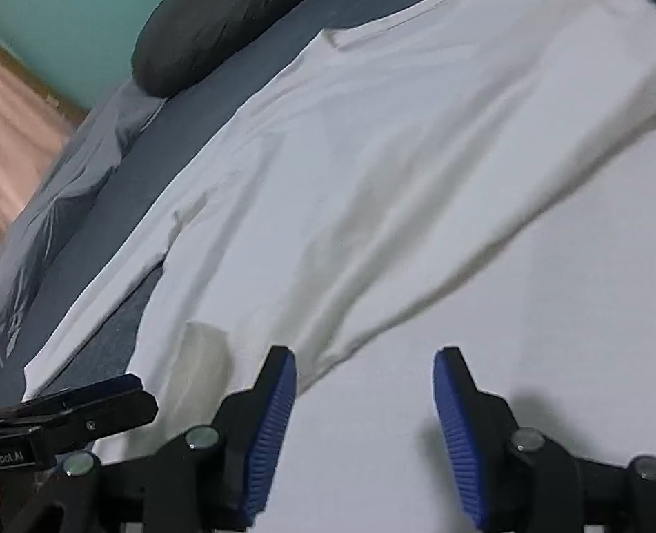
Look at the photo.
As for point [291, 264] and point [408, 233], the farther away is point [291, 264].
Point [90, 429] and point [3, 324] are 959 mm apart.
Point [625, 326] sits 124 mm from the camera.
The Euclidean distance from point [236, 166] to point [625, 326] measures 413 mm.
The depth of point [90, 429] is 217 mm.
In this image, the depth of point [236, 166] is roughly 456 mm.
The estimated depth of point [294, 176] from the camera is 359 mm.
Judging by eye, point [3, 324] is 864 mm from the camera.
